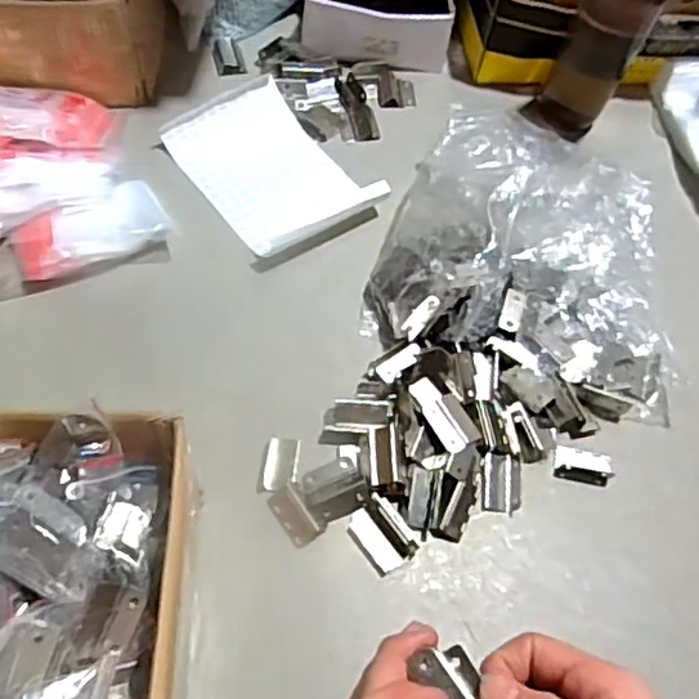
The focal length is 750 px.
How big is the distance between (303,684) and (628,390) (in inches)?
13.19

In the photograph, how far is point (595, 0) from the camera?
0.652 meters

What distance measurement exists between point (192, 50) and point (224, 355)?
366mm

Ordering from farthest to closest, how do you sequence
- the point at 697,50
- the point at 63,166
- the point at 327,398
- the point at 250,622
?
the point at 697,50
the point at 63,166
the point at 327,398
the point at 250,622

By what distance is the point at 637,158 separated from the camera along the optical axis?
0.791 m

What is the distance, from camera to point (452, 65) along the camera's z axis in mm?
806

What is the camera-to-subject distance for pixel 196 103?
71.5 centimetres

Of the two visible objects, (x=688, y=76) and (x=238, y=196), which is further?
(x=688, y=76)

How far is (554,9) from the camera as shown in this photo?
0.704 m

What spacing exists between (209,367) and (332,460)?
12.0cm

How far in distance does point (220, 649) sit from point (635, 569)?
294mm

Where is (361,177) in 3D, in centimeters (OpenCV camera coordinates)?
(1.0, -16.3, 69.8)

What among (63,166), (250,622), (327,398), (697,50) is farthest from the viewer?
(697,50)

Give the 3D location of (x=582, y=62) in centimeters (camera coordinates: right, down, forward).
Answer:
(21.9, -27.1, 69.7)

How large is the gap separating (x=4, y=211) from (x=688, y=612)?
0.603 m

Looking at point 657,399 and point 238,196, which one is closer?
point 657,399

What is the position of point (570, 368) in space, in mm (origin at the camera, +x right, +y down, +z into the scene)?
(181, 15, 618)

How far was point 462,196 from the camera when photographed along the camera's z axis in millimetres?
620

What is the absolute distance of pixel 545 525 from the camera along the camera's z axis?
1.819ft

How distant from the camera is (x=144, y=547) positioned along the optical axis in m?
0.416

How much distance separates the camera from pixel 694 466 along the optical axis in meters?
0.594

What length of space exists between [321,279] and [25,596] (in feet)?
1.111

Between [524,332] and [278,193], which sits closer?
[524,332]
